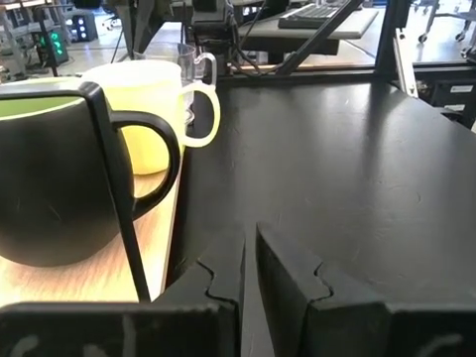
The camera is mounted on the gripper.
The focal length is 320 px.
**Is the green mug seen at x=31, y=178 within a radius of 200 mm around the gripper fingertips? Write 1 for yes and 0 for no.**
1

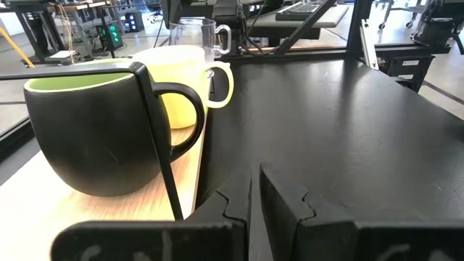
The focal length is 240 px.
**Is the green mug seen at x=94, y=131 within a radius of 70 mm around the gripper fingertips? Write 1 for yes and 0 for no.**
0

